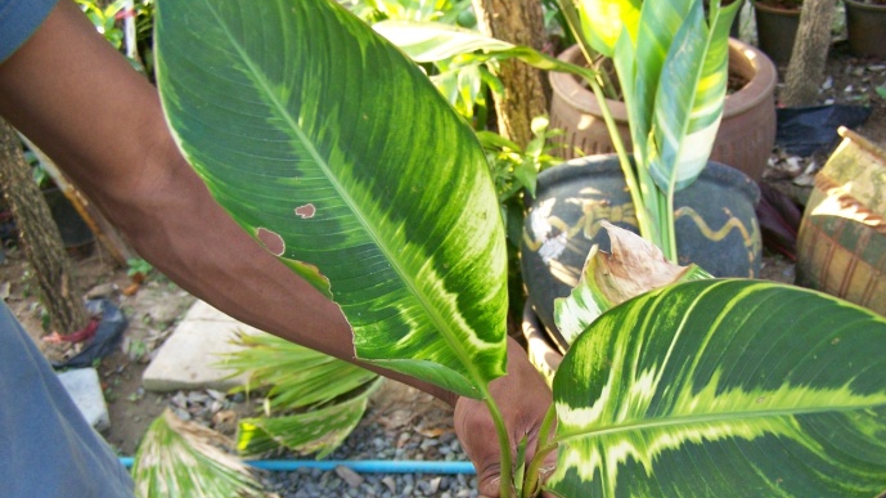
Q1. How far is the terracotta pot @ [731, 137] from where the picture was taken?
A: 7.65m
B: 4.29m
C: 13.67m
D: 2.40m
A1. D: 2.40m

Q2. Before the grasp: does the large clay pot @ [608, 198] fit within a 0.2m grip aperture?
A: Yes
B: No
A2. B: No

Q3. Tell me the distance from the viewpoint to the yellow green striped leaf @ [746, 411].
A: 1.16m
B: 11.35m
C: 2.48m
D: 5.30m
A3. A: 1.16m

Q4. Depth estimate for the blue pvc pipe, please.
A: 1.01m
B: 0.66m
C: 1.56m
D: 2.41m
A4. D: 2.41m

